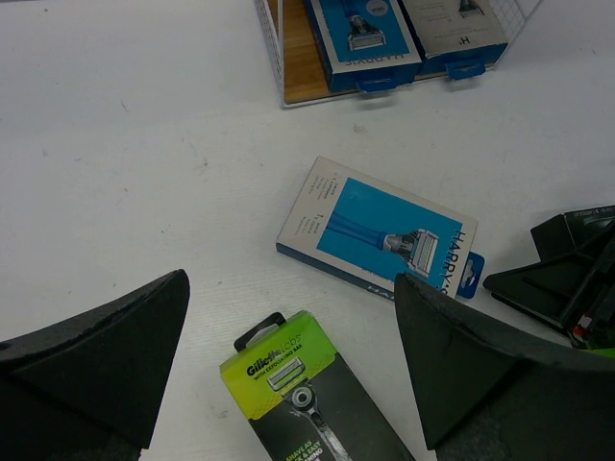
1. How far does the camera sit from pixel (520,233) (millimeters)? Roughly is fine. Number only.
441
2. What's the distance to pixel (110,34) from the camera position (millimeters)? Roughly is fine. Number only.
504
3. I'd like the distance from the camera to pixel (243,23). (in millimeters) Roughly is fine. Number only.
519
